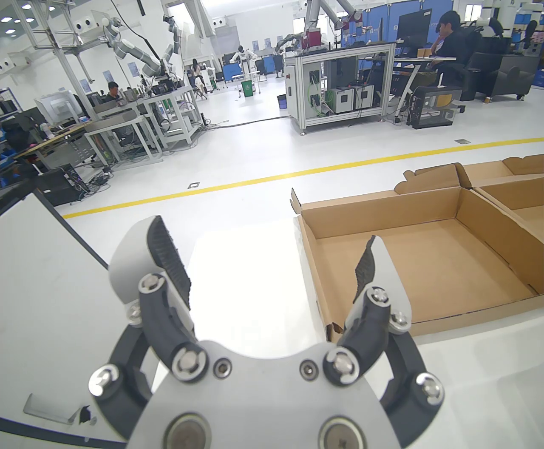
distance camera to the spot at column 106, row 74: 3.6 m
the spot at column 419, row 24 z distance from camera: 2.0 m
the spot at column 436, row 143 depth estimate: 2.1 m
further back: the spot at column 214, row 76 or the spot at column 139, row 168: The spot at column 214, row 76
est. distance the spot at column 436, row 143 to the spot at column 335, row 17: 2.4 m
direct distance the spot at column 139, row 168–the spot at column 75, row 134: 1.1 m
